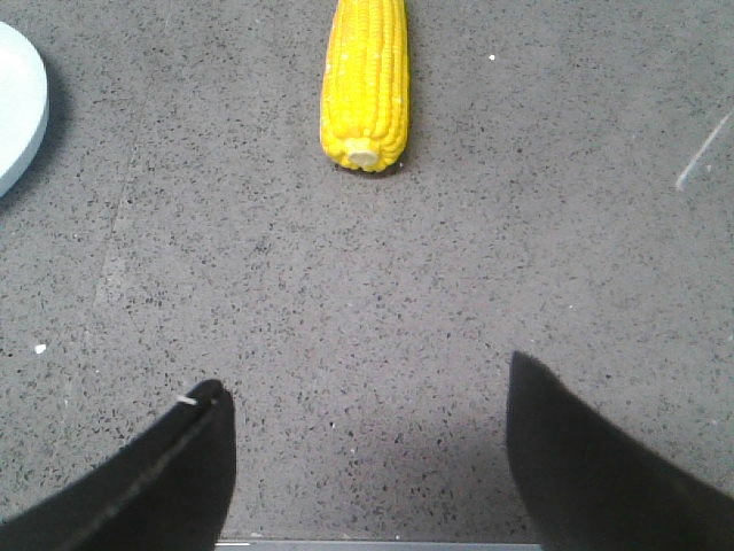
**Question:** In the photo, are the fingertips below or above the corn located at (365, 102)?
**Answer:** below

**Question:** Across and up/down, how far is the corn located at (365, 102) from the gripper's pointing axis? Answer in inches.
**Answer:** left 0.1; up 1.7

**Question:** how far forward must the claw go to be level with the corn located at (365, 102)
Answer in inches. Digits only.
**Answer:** 8.8

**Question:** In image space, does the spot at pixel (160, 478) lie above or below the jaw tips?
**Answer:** below

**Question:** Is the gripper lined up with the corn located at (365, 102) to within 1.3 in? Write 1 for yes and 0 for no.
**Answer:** 0

